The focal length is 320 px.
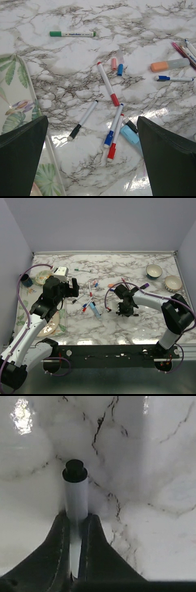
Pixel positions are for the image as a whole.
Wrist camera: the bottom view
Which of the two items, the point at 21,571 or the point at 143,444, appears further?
the point at 143,444

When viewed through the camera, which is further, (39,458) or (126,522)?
(126,522)

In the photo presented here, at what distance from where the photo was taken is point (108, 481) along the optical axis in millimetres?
135

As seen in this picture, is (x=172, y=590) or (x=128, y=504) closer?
(x=172, y=590)

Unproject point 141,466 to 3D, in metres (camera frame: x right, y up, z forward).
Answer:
(0.017, 0.011, 0.129)

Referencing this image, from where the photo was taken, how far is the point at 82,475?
0.126 metres

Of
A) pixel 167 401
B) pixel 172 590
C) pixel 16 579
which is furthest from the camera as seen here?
pixel 167 401

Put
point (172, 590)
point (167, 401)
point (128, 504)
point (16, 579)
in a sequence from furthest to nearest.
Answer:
point (128, 504) → point (167, 401) → point (16, 579) → point (172, 590)

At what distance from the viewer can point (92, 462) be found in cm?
12.7

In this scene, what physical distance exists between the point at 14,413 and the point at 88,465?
3.5 centimetres

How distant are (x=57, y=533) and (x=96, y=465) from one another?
32 mm

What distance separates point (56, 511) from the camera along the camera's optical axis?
0.484 feet

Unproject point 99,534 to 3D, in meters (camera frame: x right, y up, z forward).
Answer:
(0.000, -0.015, 0.116)

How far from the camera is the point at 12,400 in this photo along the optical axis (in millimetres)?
108

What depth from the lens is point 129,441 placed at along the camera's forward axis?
121 mm

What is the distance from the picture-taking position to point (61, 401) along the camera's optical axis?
0.356 ft

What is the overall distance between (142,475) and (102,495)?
20 millimetres

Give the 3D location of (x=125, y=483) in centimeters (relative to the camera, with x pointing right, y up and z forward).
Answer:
(1.2, 0.4, 13.6)

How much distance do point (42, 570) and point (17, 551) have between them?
0.090 m

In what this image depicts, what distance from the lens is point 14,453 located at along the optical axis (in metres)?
0.124

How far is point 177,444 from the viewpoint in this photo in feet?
0.399

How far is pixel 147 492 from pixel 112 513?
0.021m

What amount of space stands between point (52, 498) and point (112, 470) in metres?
0.030
